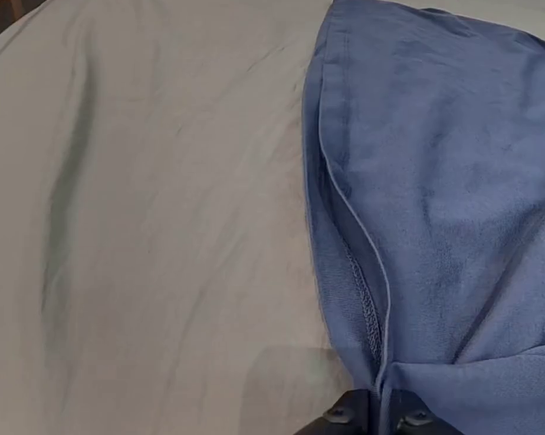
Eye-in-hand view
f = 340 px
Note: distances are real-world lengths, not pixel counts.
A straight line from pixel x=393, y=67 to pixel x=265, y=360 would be 22.4 cm long.
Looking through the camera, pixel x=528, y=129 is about 17.8 cm away.
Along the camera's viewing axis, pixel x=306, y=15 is 32.6 cm out.
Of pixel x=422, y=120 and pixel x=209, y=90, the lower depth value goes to pixel x=422, y=120.
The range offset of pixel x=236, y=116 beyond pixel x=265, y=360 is 8.9 cm.
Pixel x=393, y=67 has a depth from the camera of 23.1 cm.
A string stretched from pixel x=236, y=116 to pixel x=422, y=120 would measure 11.2 cm.
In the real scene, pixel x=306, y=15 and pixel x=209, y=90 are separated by 18.0 cm, point to point.
